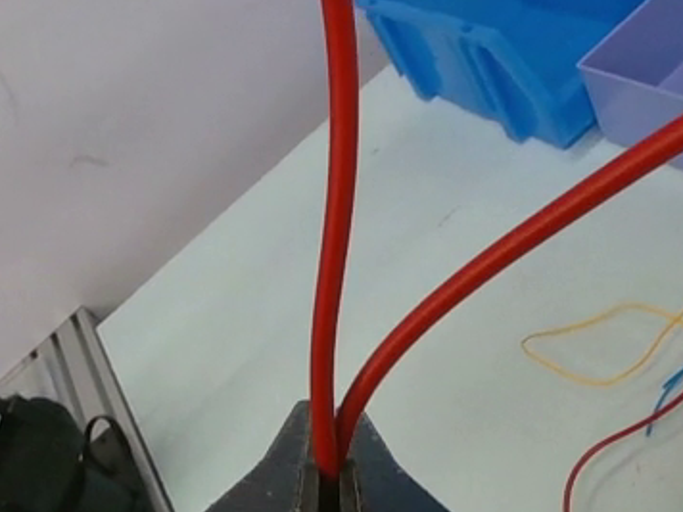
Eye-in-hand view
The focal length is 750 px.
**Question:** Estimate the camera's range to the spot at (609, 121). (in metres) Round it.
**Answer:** 0.55 metres

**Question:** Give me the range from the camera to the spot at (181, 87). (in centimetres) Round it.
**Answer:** 76 centimetres

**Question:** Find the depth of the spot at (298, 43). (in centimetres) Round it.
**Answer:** 80 centimetres

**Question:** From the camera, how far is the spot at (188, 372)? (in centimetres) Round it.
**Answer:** 65 centimetres

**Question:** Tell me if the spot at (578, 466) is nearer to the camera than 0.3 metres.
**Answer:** no

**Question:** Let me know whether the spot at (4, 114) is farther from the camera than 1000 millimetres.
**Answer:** no

